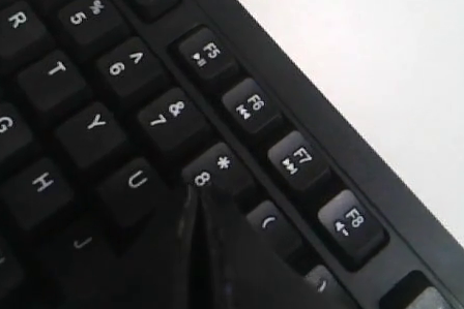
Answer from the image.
forward distance from the jaw tips along the approach axis to the keyboard located at [61, 68] (millimeters): 32
lateral correction for the keyboard located at [61, 68]: left
the keyboard located at [61, 68] vertical misalignment, end effector frame (millimeters; count down as positive): -35
